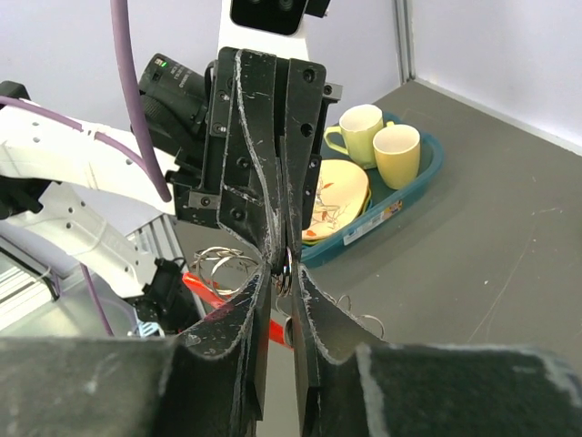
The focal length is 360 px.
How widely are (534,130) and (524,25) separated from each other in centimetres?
19.4

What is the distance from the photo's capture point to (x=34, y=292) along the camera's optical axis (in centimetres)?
81.5

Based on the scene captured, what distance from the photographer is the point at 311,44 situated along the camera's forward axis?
797 millimetres

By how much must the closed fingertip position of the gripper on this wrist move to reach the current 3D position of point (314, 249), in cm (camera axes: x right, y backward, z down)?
(4.1, -41.8, 2.5)

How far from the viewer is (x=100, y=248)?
0.473 meters

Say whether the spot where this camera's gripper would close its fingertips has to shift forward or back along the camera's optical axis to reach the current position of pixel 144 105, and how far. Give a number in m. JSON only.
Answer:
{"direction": "forward", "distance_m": 0.116}

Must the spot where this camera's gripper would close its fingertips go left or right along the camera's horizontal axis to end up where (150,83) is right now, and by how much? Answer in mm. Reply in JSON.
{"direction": "left", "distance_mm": 103}

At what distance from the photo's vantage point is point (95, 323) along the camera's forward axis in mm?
717

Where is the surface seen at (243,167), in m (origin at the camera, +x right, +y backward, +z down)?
(-0.027, -0.205, -0.031)

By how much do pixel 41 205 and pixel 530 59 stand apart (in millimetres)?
810

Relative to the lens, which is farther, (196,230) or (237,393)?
(196,230)

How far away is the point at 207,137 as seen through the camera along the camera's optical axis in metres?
0.214

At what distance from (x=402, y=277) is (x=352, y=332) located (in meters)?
0.527

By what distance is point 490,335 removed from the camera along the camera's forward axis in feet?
1.586

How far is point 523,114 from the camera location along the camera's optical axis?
715 millimetres

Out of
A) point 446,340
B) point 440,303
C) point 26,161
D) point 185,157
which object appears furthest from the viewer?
point 440,303

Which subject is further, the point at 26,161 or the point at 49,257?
the point at 49,257

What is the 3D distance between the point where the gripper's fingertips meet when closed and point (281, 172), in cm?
5.0

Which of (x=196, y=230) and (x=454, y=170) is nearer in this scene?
(x=454, y=170)

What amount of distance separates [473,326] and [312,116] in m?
0.440

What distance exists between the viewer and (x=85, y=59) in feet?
2.043

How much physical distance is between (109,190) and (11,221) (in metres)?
0.154

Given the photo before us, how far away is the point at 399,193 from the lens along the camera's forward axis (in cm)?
58.5

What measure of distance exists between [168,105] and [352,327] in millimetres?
245

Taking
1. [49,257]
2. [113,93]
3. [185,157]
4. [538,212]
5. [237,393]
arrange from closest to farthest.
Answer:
[237,393]
[185,157]
[538,212]
[113,93]
[49,257]

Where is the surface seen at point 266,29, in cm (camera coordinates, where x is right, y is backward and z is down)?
(-1.4, -21.0, -11.4)

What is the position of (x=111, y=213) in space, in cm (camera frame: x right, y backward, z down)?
(-41.4, -81.7, -1.8)
